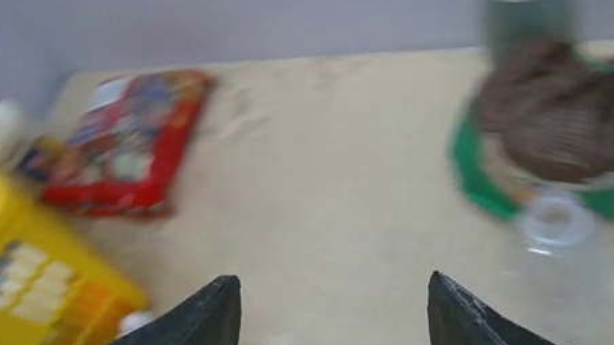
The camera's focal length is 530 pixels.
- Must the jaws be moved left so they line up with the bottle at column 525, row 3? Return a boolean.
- false
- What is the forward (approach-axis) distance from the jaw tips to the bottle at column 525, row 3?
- 34.3 cm
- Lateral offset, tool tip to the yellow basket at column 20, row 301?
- 28.7 cm to the left
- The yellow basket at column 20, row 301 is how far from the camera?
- 48.0 cm
